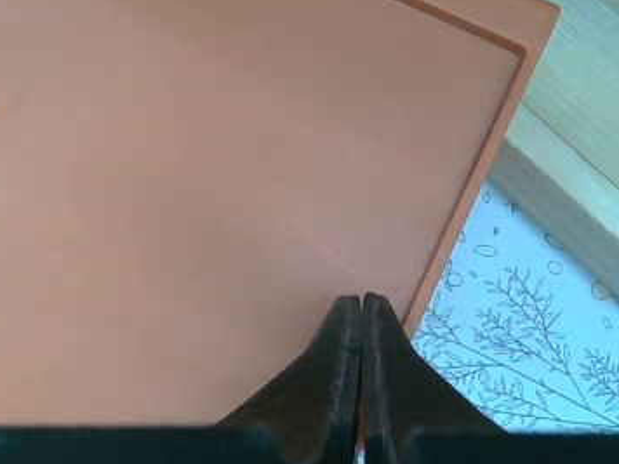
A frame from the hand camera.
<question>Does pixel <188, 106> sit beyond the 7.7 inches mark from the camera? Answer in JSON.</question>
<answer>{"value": false}</answer>
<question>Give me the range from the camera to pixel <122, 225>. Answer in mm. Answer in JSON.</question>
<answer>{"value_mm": 155}</answer>
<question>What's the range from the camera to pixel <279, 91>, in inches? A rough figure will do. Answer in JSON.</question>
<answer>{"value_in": 6}</answer>
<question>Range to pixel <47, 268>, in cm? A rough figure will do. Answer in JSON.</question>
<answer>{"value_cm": 15}</answer>
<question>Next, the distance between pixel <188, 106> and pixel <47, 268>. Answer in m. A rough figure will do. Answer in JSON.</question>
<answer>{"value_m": 0.05}</answer>
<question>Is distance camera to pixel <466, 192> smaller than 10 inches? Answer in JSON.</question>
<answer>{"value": true}</answer>
